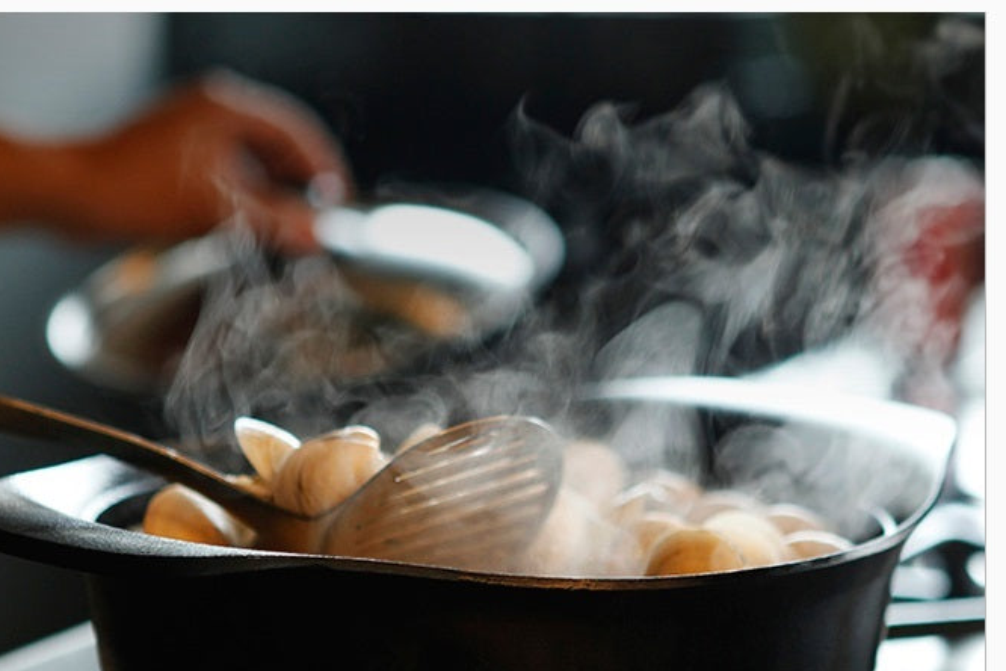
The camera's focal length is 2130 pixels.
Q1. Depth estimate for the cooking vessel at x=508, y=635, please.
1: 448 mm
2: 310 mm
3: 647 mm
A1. 3

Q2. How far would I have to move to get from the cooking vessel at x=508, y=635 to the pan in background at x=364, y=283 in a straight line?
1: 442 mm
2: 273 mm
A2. 1

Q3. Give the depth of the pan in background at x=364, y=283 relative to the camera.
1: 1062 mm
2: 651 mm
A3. 1

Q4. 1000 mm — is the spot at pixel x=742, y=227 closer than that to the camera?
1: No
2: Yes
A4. 1

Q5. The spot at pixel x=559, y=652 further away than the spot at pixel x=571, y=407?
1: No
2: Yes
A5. 1

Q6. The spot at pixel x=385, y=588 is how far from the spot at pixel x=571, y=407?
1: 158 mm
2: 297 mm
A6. 2

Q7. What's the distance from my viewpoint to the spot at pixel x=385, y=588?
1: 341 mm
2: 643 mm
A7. 2

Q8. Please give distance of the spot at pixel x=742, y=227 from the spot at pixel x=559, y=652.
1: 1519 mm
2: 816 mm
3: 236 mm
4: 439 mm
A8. 2

